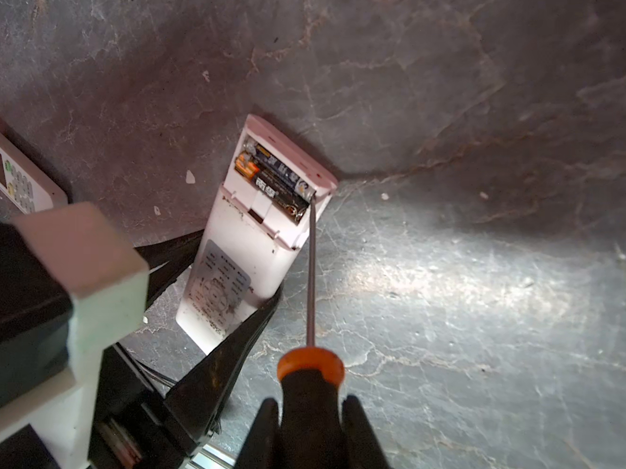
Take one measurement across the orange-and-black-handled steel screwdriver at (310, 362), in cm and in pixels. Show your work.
Physical size ≈ 1.9 cm
Endpoints: (279, 361), (342, 364)
Size in pixels = √((342 − 279)² + (364 − 361)²) = 63 px
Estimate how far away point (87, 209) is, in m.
0.088
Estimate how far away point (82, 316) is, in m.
0.074
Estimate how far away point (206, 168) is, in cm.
19.2
